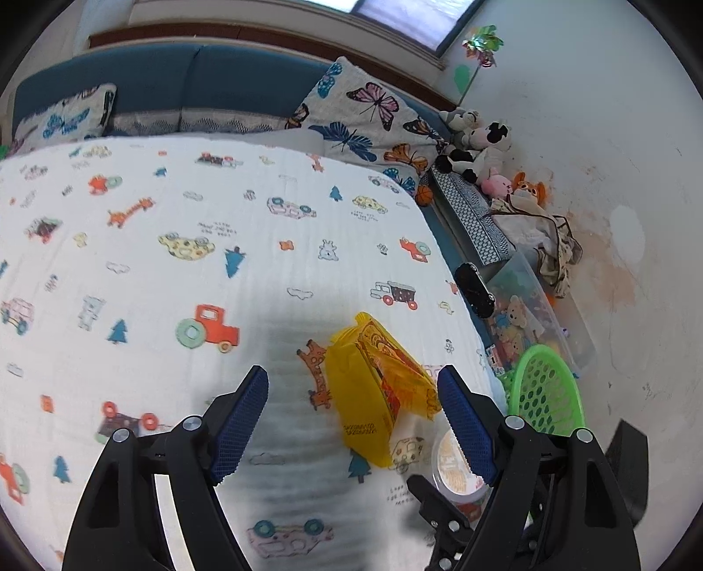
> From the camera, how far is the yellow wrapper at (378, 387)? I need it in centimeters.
15.3cm
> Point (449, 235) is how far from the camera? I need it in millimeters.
1026mm
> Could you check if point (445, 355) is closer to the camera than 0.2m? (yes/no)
no
